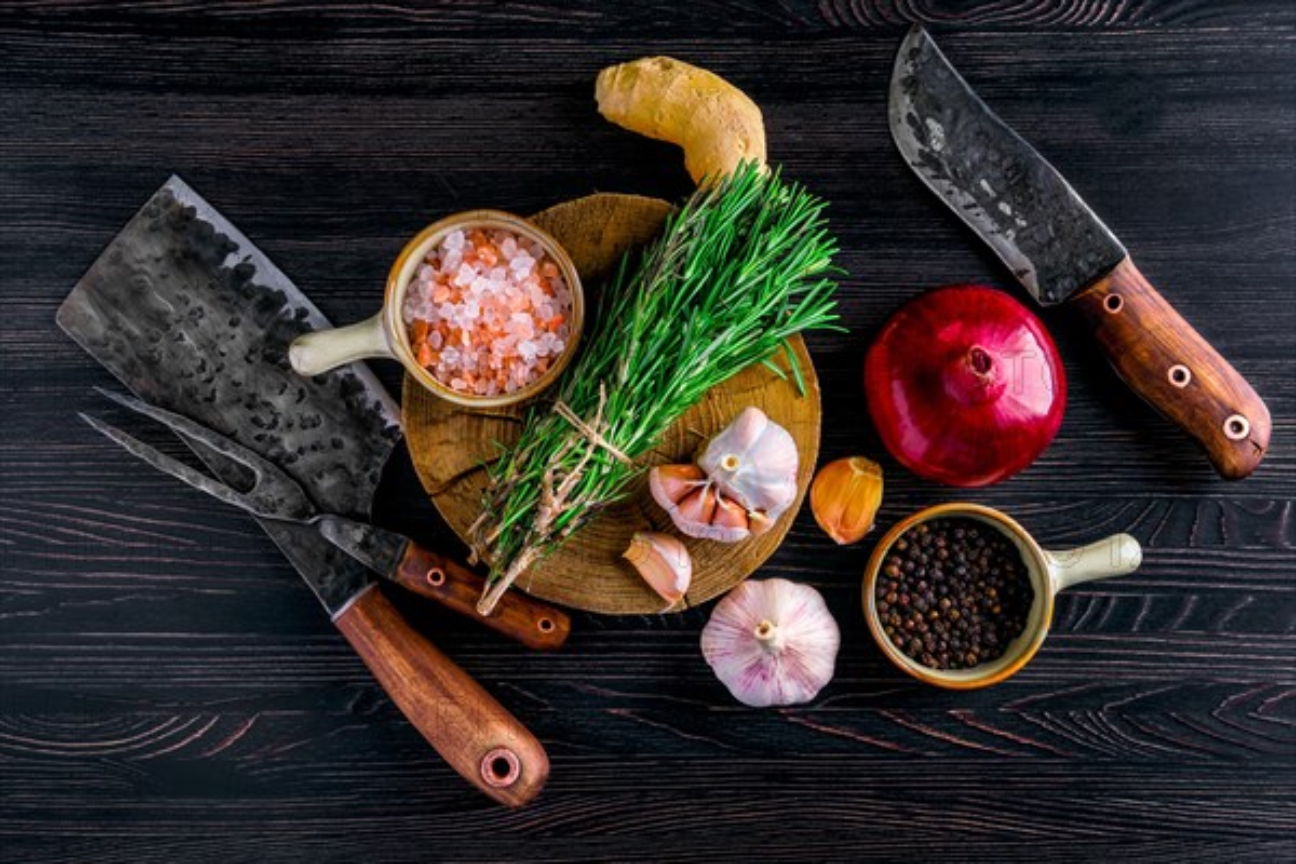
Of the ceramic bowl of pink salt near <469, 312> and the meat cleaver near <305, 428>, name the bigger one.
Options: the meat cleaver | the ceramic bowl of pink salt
the meat cleaver

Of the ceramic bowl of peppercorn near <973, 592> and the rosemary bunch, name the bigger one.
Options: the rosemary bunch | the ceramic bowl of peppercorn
the rosemary bunch

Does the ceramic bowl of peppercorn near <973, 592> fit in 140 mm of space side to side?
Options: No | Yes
Yes

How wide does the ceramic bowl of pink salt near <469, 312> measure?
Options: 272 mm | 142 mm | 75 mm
75 mm

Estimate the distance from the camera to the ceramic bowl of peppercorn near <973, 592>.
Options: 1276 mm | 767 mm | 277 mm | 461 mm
767 mm

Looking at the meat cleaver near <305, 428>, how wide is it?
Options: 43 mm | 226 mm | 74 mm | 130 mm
74 mm

